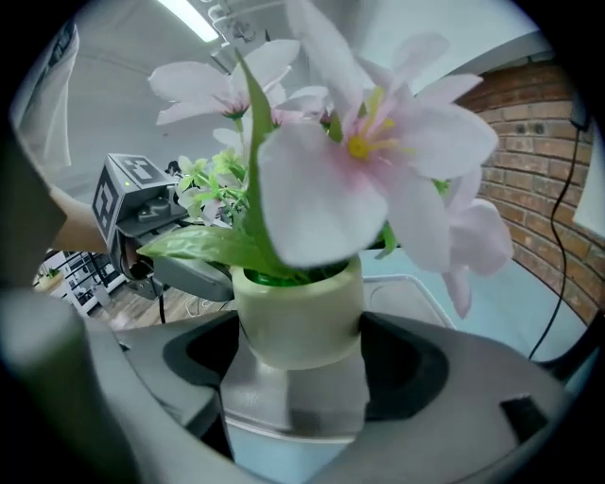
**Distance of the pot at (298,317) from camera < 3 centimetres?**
nope

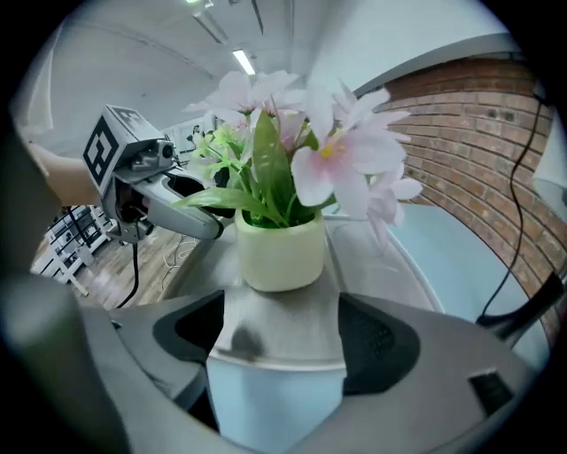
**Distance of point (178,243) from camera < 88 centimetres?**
nope

